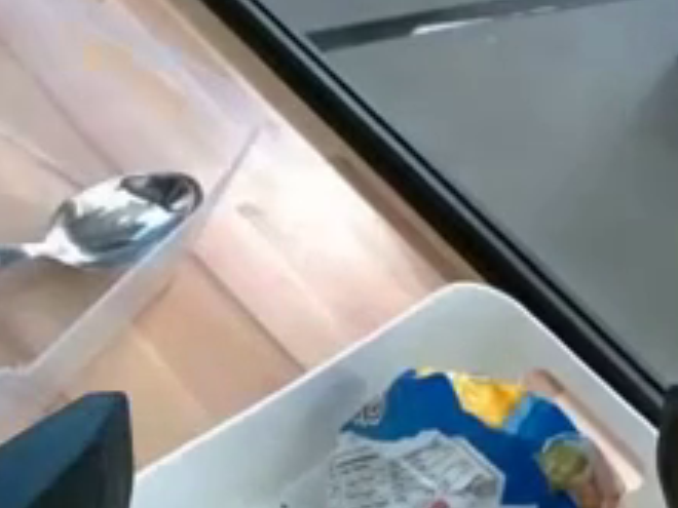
Q: Looking at this photo, what's the depth of the spot at pixel [503, 137]? Give it in cm. Roughly is fine.
A: 234
Q: distance camera the spot at pixel [223, 349]
Give it in cm. Roughly is fine.
A: 42
Q: Say which is more distant from the camera: the spot at pixel [562, 78] or the spot at pixel [208, 16].
A: spot at pixel [562, 78]
Q: How far from the camera would you say the spot at pixel [531, 26] is? Give it in cm. Roughly is fine.
A: 281
Q: Measure the spot at pixel [503, 137] to the spot at pixel [531, 26], straight line. Give it in cm. Roughly is fine.
A: 61
Q: What's the camera's distance to the spot at pixel [396, 484]? Give it in cm. Roughly is fine.
A: 32
Q: i need the depth for the spot at pixel [217, 275]
Give it in cm. Roughly is fine.
A: 45
